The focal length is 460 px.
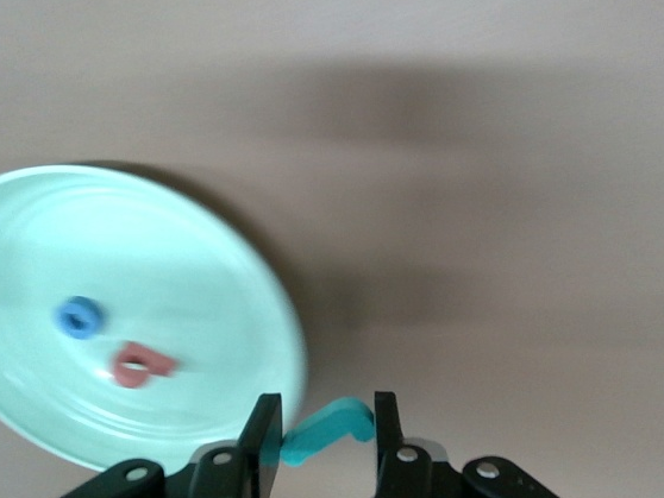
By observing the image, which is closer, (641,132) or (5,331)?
(641,132)

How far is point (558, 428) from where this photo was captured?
26.6 centimetres

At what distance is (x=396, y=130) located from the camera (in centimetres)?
21.0

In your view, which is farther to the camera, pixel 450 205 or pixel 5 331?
pixel 5 331

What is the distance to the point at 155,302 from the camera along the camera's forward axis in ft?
0.857

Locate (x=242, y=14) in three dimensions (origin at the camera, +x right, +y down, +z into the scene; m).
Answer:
(-0.039, -0.101, 0.199)

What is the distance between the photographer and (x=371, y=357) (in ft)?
0.862

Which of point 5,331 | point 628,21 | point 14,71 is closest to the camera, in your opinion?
point 628,21

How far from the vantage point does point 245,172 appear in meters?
0.228

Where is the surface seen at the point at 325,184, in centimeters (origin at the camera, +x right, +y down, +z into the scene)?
(-0.3, -3.1, 22.5)

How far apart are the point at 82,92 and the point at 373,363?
20.4 cm

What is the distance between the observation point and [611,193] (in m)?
0.207

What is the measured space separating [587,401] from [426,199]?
0.505 ft

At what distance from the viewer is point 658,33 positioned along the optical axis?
0.587ft

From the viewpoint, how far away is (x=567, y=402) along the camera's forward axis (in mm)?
258

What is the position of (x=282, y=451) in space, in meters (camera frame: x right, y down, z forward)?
(-0.016, 0.067, 0.153)

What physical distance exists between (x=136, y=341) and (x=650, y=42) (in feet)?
0.973

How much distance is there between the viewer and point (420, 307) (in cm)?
24.5

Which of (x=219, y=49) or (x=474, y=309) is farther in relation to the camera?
(x=474, y=309)

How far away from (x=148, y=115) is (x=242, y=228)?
0.229 feet

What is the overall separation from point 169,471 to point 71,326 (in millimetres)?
107

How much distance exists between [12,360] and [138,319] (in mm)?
87

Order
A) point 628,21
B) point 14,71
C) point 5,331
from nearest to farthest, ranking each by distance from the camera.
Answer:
point 628,21 < point 14,71 < point 5,331
